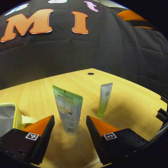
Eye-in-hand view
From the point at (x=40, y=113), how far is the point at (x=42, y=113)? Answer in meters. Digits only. 0.008
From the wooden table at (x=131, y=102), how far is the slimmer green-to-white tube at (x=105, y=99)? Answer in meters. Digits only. 0.205
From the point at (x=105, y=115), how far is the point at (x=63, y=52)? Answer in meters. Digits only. 0.537
